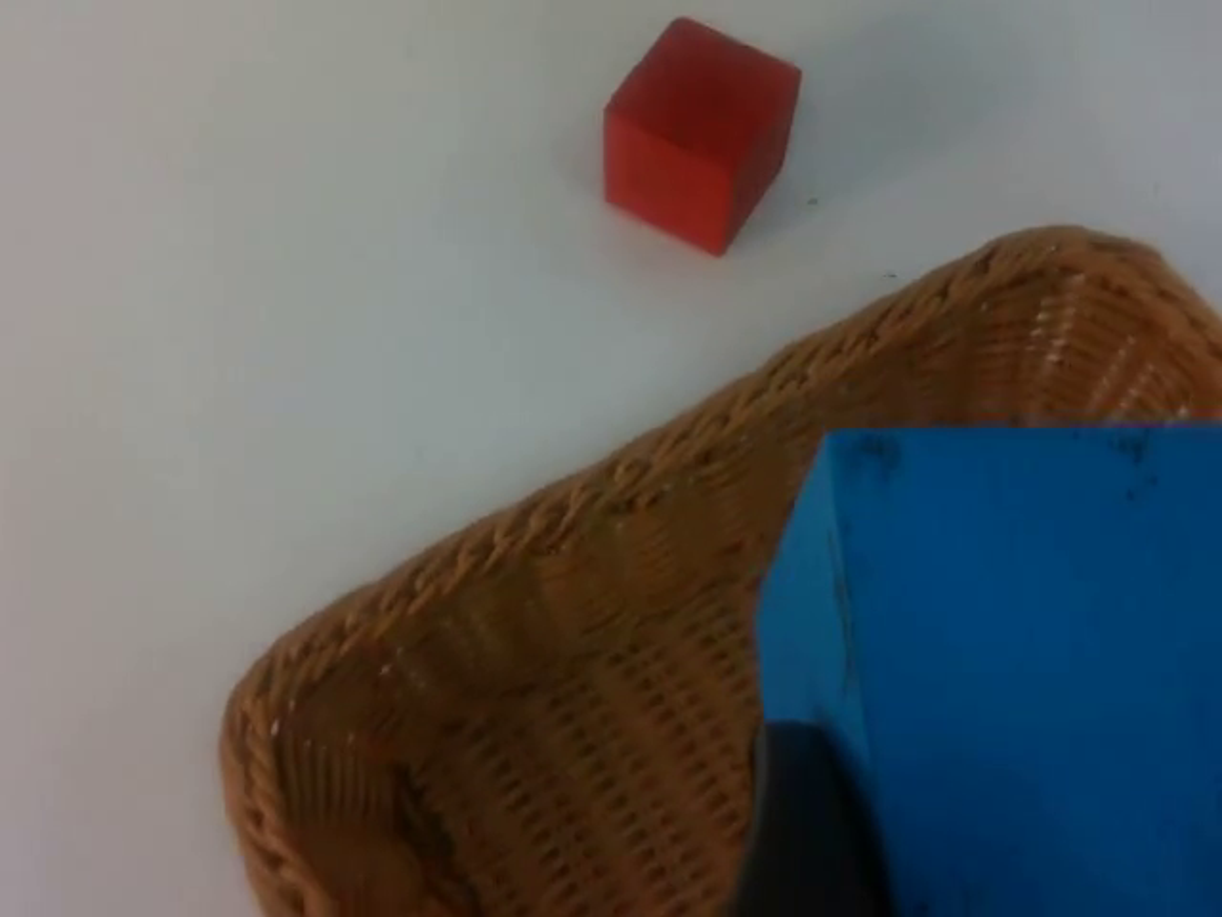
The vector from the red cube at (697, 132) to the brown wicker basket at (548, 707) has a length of 19 cm.
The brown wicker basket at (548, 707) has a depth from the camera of 34 cm.
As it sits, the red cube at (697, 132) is 5 cm tall.
